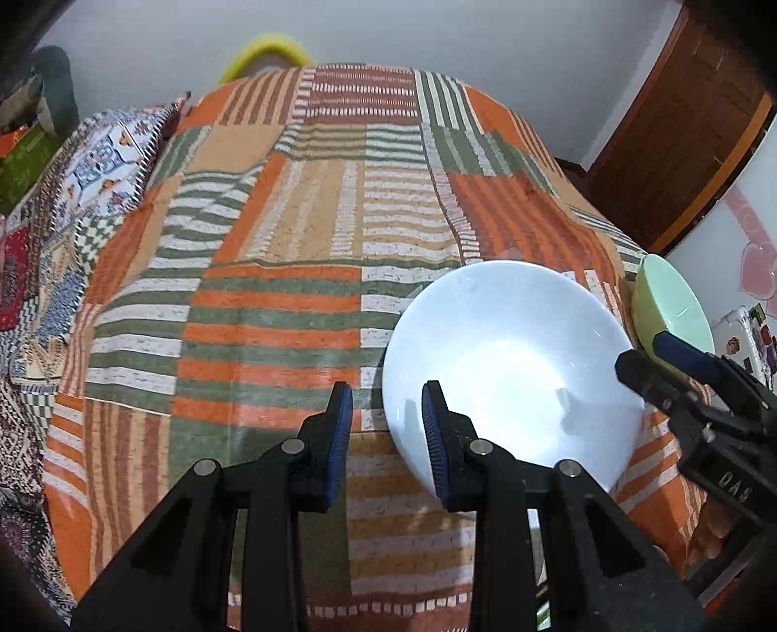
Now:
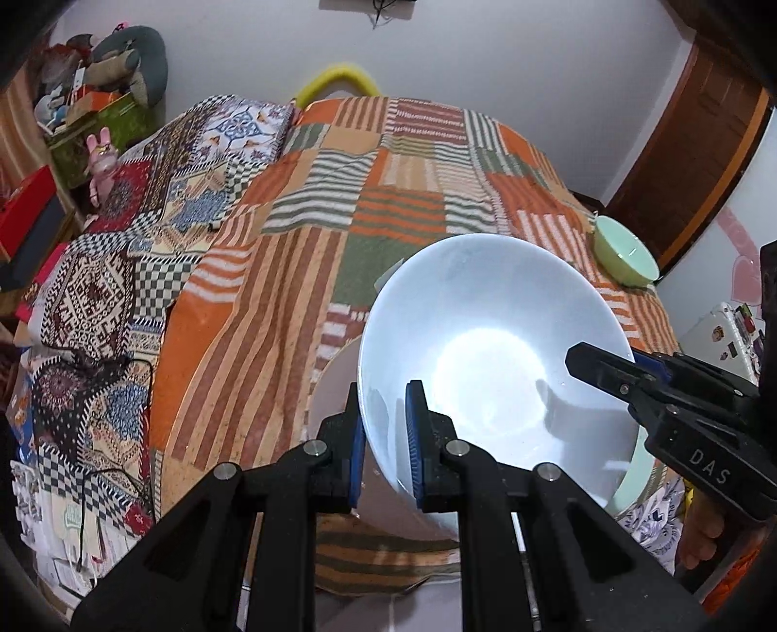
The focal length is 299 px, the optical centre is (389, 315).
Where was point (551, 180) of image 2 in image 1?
[546, 166]
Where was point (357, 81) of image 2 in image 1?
[287, 53]
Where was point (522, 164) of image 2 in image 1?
[507, 149]
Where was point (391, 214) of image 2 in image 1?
[244, 354]
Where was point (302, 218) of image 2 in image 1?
[112, 380]
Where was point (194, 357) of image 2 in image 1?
out of view
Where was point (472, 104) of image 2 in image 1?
[430, 65]
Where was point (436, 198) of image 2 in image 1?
[344, 279]
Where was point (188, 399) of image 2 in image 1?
out of view
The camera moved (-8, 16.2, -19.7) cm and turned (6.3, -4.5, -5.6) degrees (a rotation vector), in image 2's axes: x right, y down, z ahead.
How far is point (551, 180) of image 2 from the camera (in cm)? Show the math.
Match in image 1: (546, 166)
Lens distortion: too large to triangulate
Depth by eye ~ 64.4 cm
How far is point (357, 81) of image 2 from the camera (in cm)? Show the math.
Match in image 1: (287, 53)
Lens distortion: too large to triangulate
Depth by eye ~ 108.4 cm
